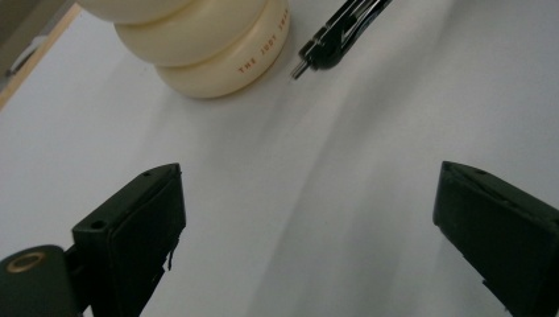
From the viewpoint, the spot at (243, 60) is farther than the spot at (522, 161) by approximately 4.8 centimeters.
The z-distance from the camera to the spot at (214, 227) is 16.1 centimeters.
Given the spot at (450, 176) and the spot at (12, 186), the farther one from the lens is the spot at (12, 186).
